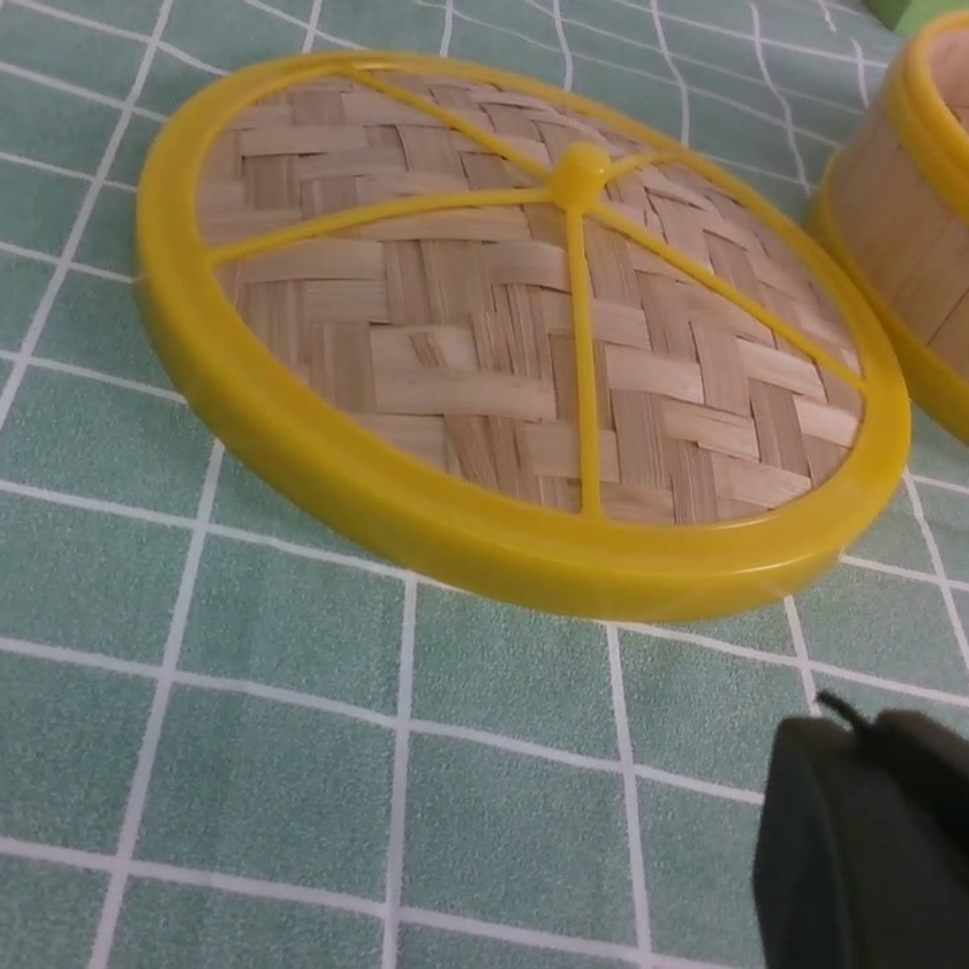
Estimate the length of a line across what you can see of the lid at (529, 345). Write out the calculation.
True size ≈ 20.6 cm
Opposite edges: (136, 214), (901, 469)
Size in the image = √((901 - 136)² + (469 - 214)²) = 806 px
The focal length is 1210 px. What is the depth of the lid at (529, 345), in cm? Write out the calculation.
Distance from the camera = focal length × true size / size in the image = 1210 × 20.6 / 806 = 30.9 cm
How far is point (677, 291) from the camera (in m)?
0.323
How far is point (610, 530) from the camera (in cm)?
27.0
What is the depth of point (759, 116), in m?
0.485
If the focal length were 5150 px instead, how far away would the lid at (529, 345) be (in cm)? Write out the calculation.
Distance from the camera = focal length × true size / size in the image = 5150 × 20.6 / 806 = 131.6 cm
